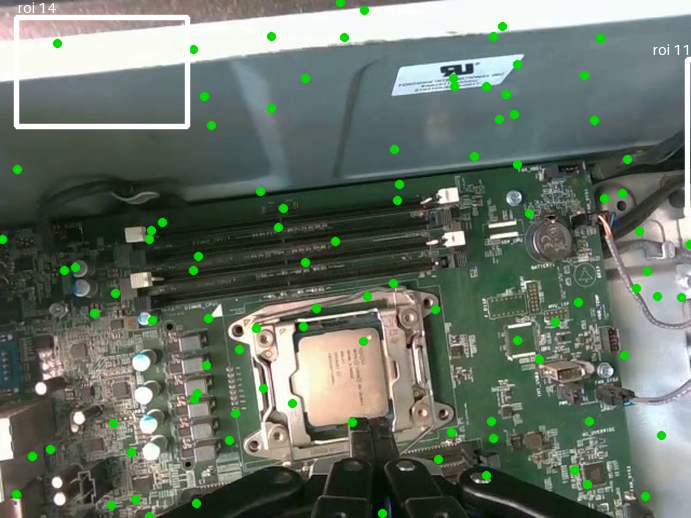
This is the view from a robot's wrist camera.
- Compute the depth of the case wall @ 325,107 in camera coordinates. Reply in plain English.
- Roughly 0.12 m from the viewpoint.
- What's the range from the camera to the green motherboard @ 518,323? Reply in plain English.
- 0.22 m or so.
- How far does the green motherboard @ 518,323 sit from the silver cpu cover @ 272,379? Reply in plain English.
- Roughly 0.13 m.
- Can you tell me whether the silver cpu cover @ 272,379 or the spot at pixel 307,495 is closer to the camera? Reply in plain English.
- The spot at pixel 307,495 is nearer.
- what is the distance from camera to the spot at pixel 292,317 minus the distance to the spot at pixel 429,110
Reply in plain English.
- 0.08 m farther.
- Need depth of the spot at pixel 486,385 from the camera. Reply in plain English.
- Approximately 0.21 m.
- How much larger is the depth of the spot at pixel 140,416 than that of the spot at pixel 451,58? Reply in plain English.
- 0.10 m, approximately.
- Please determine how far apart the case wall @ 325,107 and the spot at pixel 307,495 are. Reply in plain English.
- Around 0.10 m.
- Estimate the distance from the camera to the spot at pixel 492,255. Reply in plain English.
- About 0.22 m from the camera.
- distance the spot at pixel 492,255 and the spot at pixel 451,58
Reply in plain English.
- Estimated: 0.14 m.
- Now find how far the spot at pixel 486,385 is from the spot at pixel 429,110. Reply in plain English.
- Best guess: 0.14 m.
